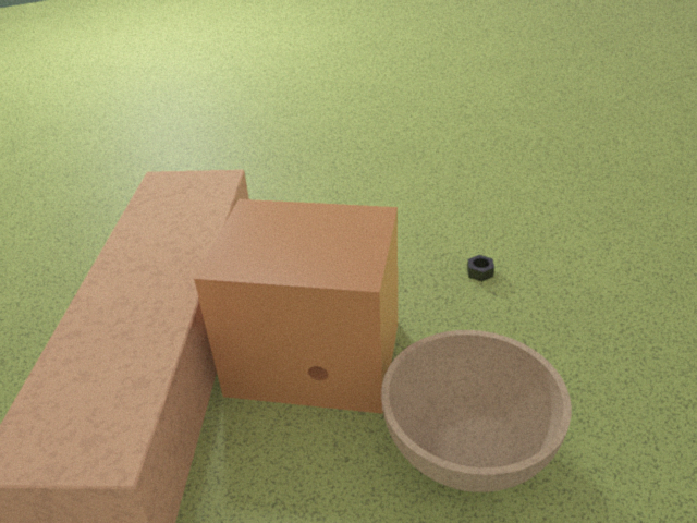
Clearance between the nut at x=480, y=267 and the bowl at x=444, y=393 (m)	0.089 m
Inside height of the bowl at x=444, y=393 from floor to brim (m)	0.033 m
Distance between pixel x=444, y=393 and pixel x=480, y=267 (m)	0.120 m
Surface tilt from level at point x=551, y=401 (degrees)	75 degrees
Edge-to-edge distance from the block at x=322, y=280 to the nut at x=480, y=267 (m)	0.062 m
